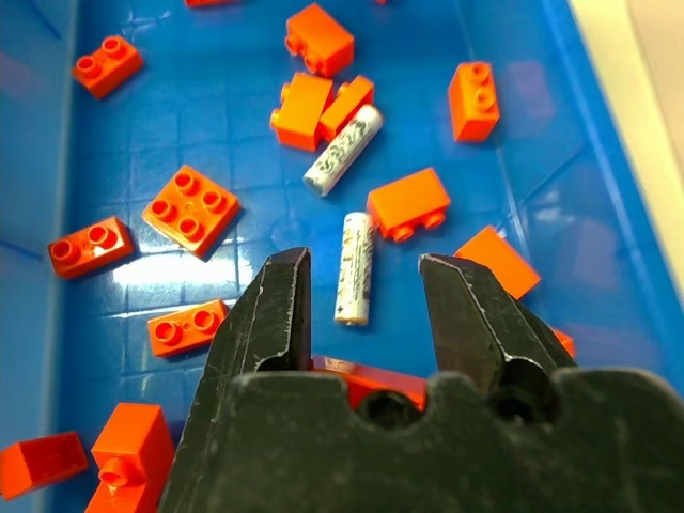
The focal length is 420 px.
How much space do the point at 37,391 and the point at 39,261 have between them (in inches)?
2.01

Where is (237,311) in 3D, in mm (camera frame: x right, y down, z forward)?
(-18, 10, 76)

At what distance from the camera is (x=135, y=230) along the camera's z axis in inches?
7.28

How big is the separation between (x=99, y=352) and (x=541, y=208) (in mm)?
187

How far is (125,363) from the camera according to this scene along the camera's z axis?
6.53 inches

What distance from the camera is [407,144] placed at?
202 mm

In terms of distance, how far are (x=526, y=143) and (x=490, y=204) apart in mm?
30

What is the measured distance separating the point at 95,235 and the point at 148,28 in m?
0.123

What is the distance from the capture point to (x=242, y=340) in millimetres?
69

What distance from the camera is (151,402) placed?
161mm

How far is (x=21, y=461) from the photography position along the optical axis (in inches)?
5.09

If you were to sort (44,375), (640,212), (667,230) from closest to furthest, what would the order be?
(640,212)
(44,375)
(667,230)

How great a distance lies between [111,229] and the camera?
17.7cm

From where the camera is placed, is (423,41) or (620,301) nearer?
(620,301)

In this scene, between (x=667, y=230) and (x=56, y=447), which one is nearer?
(x=56, y=447)

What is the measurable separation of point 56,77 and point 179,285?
12.2cm

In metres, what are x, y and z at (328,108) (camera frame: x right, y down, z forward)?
(-0.004, -0.067, 0.193)

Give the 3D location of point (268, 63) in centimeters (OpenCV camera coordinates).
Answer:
(-3.5, -9.9, 21.7)

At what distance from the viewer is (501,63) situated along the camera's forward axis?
0.615ft

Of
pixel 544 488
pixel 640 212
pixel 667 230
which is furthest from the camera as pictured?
pixel 667 230

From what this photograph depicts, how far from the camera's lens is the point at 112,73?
202mm

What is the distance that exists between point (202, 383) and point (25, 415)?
0.129 meters

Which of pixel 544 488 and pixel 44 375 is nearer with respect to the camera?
pixel 544 488
